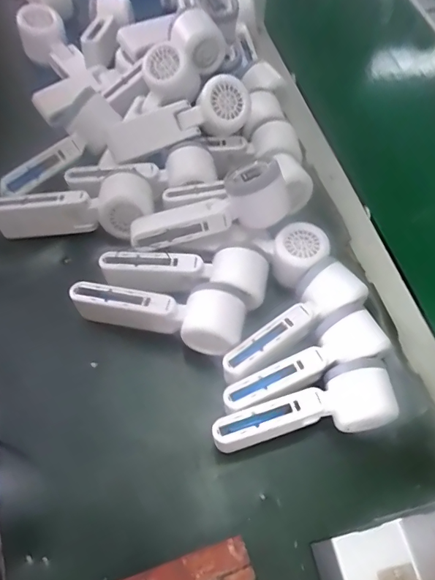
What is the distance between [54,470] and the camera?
379mm

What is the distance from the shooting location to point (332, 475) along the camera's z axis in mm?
380

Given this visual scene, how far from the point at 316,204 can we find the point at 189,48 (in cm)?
22.9

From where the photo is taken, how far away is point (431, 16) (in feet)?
2.654

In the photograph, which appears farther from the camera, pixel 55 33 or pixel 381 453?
pixel 55 33

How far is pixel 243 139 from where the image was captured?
547mm

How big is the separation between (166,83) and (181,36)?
0.079m

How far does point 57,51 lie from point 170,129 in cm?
20.0

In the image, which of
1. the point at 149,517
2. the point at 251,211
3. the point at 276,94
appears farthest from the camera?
the point at 276,94

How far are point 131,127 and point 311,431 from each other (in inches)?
14.70

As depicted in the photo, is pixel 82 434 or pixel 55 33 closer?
pixel 82 434

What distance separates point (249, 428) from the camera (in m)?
0.362

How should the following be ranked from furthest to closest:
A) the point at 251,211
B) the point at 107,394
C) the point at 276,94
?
the point at 276,94
the point at 251,211
the point at 107,394

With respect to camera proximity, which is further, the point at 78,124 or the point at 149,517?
the point at 78,124

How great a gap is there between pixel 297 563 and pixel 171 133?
1.488ft

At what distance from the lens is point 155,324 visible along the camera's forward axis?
0.433 m

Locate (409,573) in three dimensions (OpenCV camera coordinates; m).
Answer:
(0.127, 0.188, 0.264)

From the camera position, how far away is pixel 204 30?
0.556 metres

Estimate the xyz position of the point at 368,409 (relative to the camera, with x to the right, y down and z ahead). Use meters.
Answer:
(0.131, 0.104, 0.365)

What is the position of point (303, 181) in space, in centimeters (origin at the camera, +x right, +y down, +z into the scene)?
(9.6, -11.7, 50.1)

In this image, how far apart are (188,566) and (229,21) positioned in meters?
0.611

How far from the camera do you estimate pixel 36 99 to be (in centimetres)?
55.3

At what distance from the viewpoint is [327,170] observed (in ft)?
1.930
